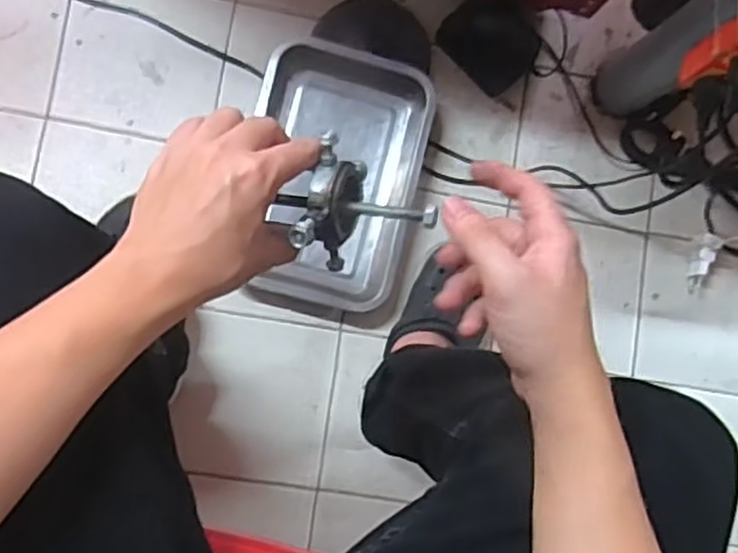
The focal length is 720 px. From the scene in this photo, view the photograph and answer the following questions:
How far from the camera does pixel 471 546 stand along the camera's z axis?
1.363ft

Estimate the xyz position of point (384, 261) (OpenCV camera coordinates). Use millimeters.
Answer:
(18, -17, 937)

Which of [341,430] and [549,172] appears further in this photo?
[549,172]

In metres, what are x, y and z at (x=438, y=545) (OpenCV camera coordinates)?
(0.040, 0.162, 0.428)

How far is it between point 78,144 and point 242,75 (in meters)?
0.23

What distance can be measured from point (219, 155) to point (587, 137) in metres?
0.76

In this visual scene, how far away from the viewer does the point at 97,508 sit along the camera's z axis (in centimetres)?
36.1

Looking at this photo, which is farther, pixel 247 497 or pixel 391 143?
pixel 391 143

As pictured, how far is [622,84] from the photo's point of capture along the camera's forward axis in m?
1.00

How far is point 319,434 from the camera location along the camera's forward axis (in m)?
0.90

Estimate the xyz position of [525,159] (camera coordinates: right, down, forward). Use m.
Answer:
(0.212, -0.159, 1.010)

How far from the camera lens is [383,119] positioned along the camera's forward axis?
962 millimetres

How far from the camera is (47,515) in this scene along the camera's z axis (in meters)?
0.35

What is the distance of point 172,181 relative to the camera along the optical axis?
38.5cm

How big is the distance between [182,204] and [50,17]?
0.69 m

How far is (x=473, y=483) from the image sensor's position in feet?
1.50

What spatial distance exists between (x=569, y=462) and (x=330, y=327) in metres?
0.59

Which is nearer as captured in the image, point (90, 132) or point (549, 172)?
point (90, 132)

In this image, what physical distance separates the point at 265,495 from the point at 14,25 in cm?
67.1

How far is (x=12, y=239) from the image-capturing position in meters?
0.38

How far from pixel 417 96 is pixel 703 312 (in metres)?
0.50
